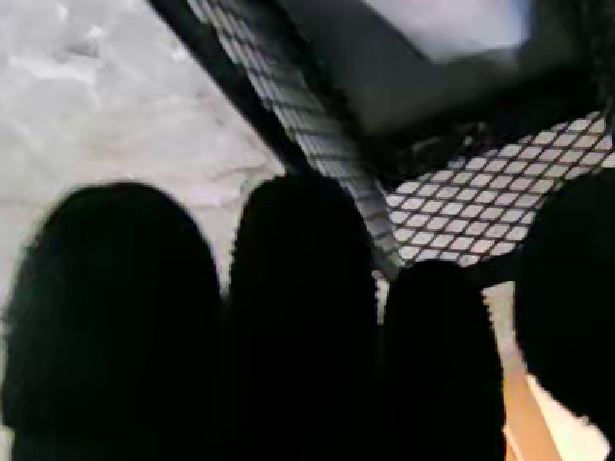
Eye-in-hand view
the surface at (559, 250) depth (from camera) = 8.0cm
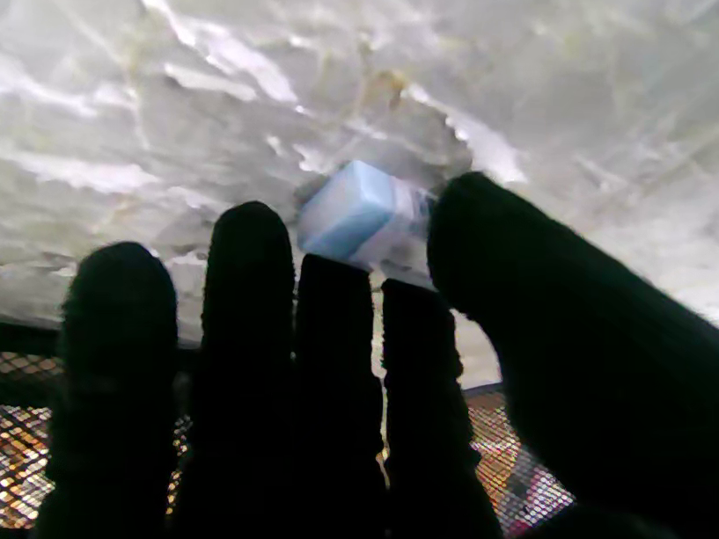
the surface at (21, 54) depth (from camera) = 6.4cm
